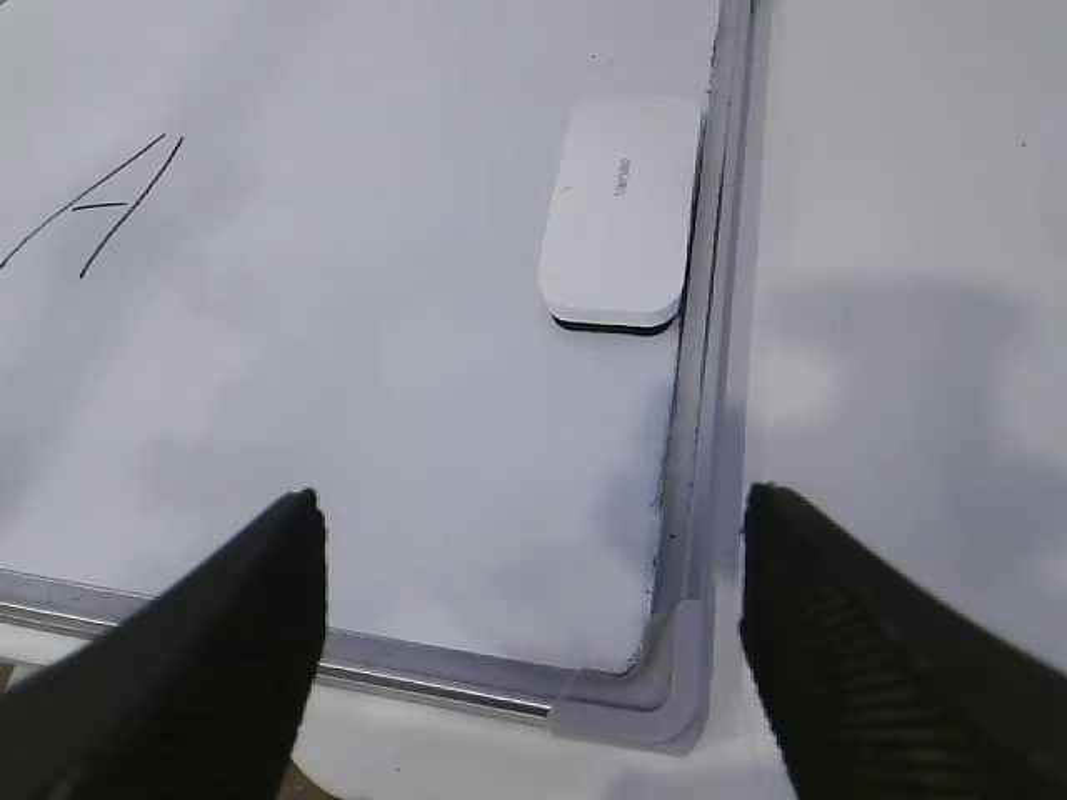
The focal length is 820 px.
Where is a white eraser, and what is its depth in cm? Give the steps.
Pixel: (617, 234)
Endpoints: (552, 204), (690, 219)
Span in pixels = sqrt((690 - 552)^2 + (219 - 204)^2) = 139 px
Actual span: about 6.4 cm
Distance = focal length * actual span / span in pixels = 820 * 6.4 / 139 = 37.8 cm
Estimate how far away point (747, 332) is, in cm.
35.3
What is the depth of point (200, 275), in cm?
40.8
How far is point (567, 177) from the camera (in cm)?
39.2
